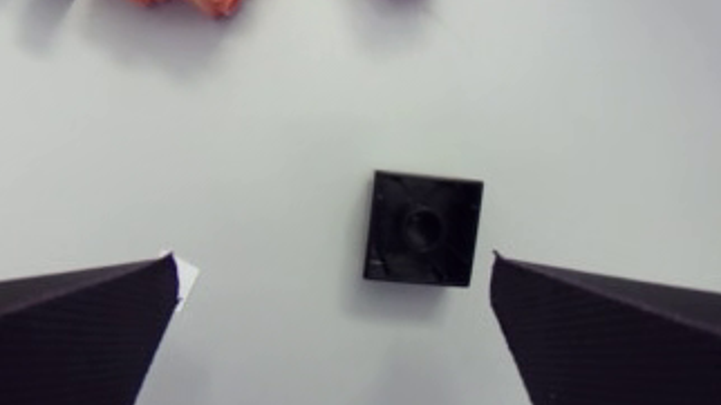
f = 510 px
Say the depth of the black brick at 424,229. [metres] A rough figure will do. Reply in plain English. Relative to the camera, the black brick at 424,229 sits at a depth of 0.15 metres.
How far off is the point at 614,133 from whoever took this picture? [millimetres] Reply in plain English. From where the picture was taken, the point at 614,133 is about 166 millimetres away.
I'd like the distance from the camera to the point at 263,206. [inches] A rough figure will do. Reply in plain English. The camera is separated from the point at 263,206 by 6 inches.
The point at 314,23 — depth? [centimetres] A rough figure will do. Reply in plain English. The distance between the lens and the point at 314,23 is 16 centimetres.
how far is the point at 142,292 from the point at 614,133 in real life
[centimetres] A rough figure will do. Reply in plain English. Taking depth into account, the point at 614,133 and the point at 142,292 are 16 centimetres apart.
